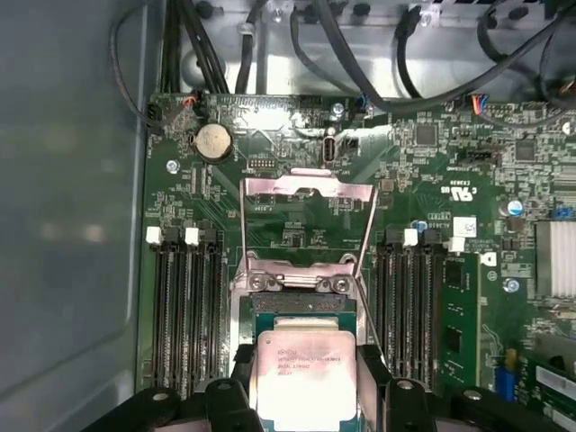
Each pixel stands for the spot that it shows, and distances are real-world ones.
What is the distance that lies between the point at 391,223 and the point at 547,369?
9.9 cm

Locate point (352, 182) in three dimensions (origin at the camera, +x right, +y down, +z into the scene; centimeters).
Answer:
(3.8, -2.2, 20.5)

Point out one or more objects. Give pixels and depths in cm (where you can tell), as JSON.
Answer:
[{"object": "cpu cover", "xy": [305, 185]}, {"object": "case wall", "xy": [64, 207], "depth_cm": 13.6}]

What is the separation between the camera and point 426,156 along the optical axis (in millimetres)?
206

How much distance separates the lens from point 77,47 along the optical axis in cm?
14.0

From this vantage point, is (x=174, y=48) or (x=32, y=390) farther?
(x=174, y=48)

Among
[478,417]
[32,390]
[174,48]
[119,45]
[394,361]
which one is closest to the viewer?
[478,417]

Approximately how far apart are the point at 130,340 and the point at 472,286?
0.181 meters

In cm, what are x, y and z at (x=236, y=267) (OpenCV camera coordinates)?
(-2.8, 2.7, 20.1)

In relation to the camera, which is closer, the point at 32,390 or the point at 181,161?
the point at 32,390

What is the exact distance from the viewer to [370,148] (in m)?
0.206

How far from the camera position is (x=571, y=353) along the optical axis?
157 mm

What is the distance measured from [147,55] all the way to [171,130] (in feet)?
0.152

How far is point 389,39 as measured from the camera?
223 millimetres

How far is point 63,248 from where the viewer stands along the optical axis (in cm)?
13.6

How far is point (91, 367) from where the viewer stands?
15.9 cm

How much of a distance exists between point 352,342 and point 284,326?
0.101 feet

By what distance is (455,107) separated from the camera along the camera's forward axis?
8.17 inches
